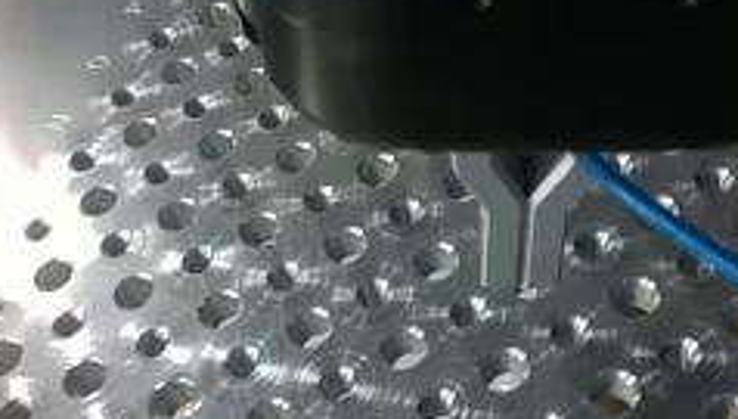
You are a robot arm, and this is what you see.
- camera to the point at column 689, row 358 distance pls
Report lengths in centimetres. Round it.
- 17 cm.
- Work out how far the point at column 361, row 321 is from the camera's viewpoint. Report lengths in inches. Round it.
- 7 in.
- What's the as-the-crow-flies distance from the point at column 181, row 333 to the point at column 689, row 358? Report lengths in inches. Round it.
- 4 in.
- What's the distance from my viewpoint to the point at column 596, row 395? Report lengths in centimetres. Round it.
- 17 cm.
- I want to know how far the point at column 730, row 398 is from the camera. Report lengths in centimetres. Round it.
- 16 cm.
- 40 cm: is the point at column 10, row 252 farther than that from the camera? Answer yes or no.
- No.
